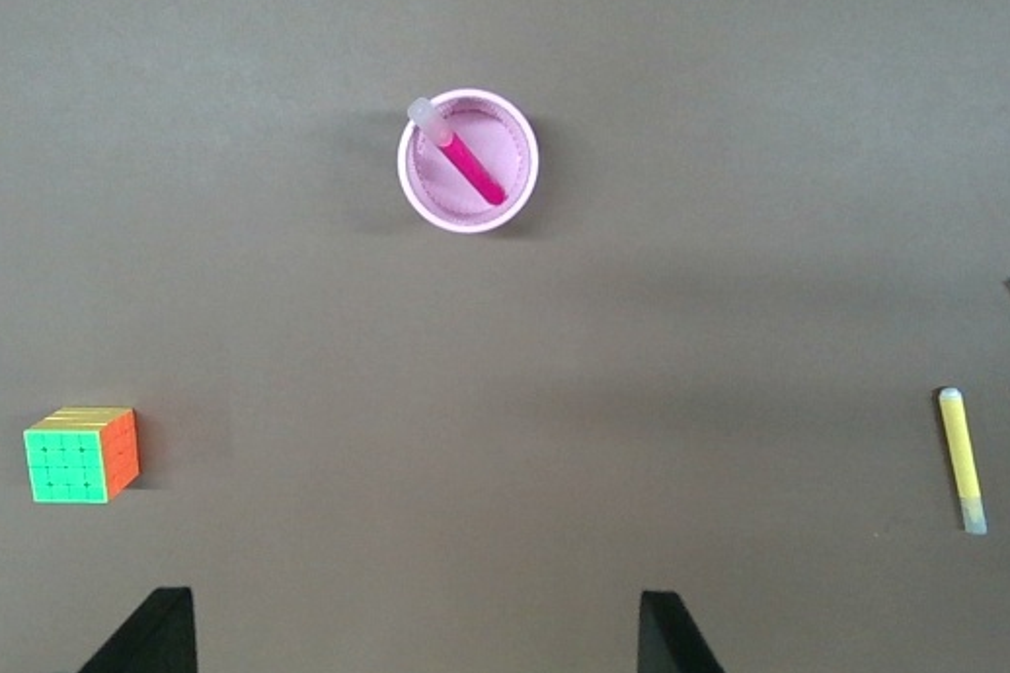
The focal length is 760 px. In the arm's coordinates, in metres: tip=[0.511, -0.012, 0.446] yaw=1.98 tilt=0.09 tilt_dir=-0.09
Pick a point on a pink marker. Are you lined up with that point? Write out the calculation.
Pink marker: at (426, 118)
Where the gripper would land: (474, 337)
Gap right in the image ≈ -0.024 m
Gap up in the image ≈ 0.154 m
Image right, in the arm's axes = (cos(yaw), sin(yaw)) = (cos(1.98), sin(1.98)) = (-0.398, 0.917)
Image up, in the arm's axes = (-sin(yaw), cos(yaw)) = (-0.917, -0.398)
Move = gap right · image right + gap up · image up = -0.024 · (-0.398, 0.917) + 0.154 · (-0.917, -0.398) = (-0.132, -0.083) m
Goal = tip + move = (0.511, -0.012) + (-0.132, -0.083) = (0.379, -0.095) m
Length of the move = √((-0.132)² + (-0.083)²) = 0.156 m
Lined up (within 0.02 m)? 0.156 ≥ 0.02, so no
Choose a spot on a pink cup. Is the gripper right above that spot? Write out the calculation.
Pink cup: at (494, 129)
Where the gripper would land: (474, 337)
Gap right in the image ≈ 0.019 m
Gap up in the image ≈ 0.156 m
Image right, in the arm's axes = (cos(yaw), sin(yaw)) = (cos(1.98), sin(1.98)) = (-0.398, 0.917)
Image up, in the arm's axes = (-sin(yaw), cos(yaw)) = (-0.917, -0.398)
Move = gap right · image right + gap up · image up = 0.019 · (-0.398, 0.917) + 0.156 · (-0.917, -0.398) = (-0.151, -0.045) m
Goal = tip + move = (0.511, -0.012) + (-0.151, -0.045) = (0.360, -0.057) m
Length of the move = √((-0.151)² + (-0.045)²) = 0.158 m
Lined up (within 0.02 m)? 0.158 ≥ 0.02, so no
